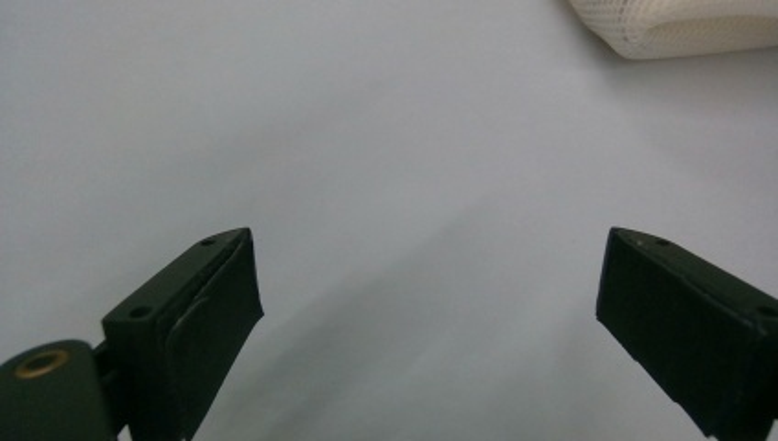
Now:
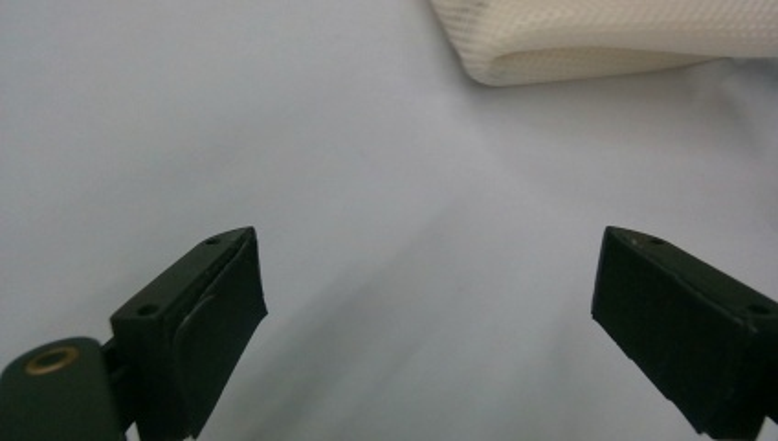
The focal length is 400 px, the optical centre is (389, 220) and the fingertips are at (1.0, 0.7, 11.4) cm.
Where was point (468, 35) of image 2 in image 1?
[624, 5]
